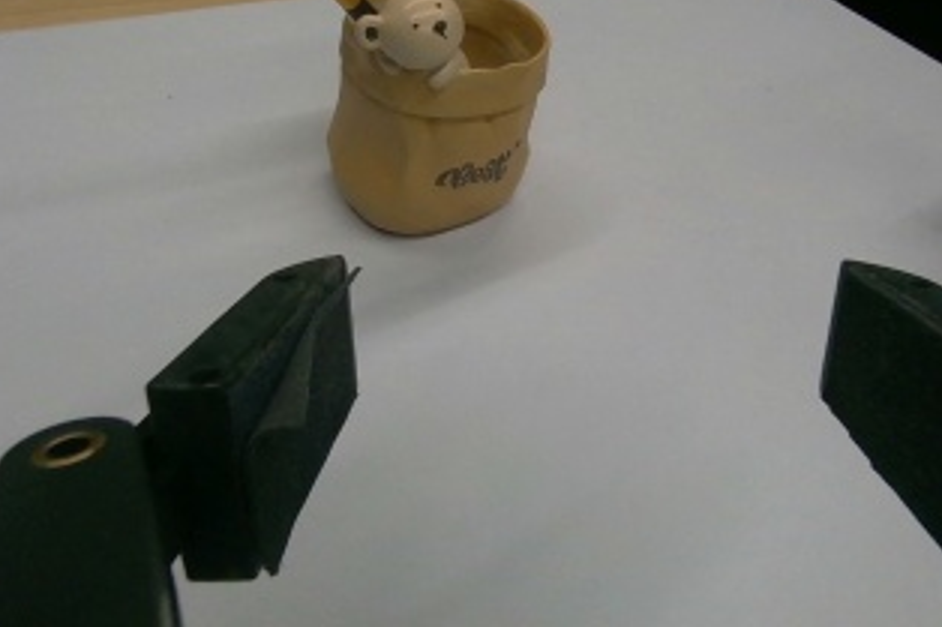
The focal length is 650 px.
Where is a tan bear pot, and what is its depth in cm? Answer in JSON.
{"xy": [430, 145], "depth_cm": 24.0}
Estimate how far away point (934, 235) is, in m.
0.356
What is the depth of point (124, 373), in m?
0.206
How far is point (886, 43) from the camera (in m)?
0.528
